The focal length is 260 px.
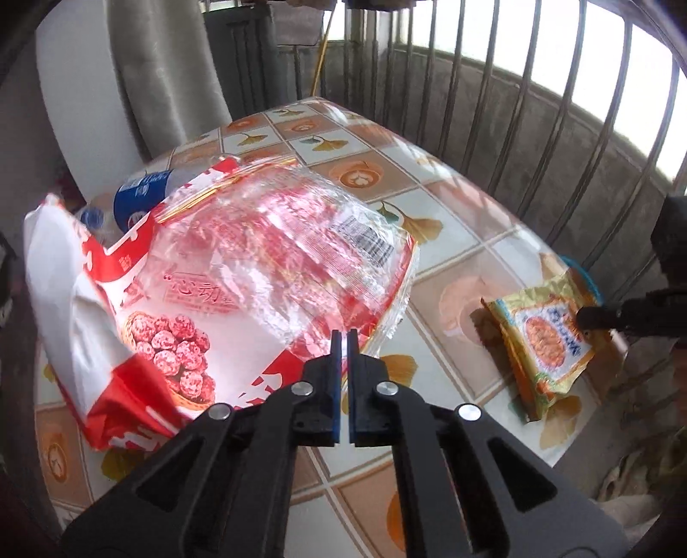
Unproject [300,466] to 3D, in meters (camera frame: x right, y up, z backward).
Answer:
(-0.023, -0.099, -0.111)

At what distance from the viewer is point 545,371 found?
131 millimetres

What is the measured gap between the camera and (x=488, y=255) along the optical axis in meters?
0.196

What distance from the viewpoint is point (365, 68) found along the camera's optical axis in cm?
122.8

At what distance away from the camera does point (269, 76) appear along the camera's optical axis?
2.293ft

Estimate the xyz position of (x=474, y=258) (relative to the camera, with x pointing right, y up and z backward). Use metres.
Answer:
(0.104, 0.014, -0.194)

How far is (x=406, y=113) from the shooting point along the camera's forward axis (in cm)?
115.1

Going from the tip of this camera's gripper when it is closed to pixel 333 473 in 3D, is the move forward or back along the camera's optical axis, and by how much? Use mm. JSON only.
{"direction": "back", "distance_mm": 22}

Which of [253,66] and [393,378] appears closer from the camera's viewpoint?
[393,378]

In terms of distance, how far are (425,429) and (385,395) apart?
0.018 meters

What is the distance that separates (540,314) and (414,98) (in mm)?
1274

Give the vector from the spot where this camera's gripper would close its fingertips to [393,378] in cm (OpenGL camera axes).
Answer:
(2.8, -2.4, -1.1)

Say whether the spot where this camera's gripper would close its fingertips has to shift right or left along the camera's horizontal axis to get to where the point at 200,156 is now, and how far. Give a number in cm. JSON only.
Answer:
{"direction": "left", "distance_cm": 22.7}

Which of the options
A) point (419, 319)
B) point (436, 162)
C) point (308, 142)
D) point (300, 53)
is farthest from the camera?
point (300, 53)

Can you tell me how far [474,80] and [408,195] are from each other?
919mm

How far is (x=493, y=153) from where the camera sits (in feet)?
2.689

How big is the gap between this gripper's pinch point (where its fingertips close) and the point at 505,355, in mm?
107

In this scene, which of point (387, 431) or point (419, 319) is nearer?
point (387, 431)

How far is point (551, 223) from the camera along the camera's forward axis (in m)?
0.692

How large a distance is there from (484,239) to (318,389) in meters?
0.194

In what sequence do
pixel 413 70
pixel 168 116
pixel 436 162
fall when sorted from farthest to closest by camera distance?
pixel 413 70 → pixel 168 116 → pixel 436 162

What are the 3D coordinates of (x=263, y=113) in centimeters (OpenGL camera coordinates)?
(-16.9, 34.0, -46.2)

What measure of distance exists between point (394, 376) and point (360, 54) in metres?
1.742

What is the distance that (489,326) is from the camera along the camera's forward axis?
0.520ft

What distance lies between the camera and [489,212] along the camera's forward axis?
0.757 ft

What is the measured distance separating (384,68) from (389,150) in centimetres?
125.7

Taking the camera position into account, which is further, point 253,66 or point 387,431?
point 253,66
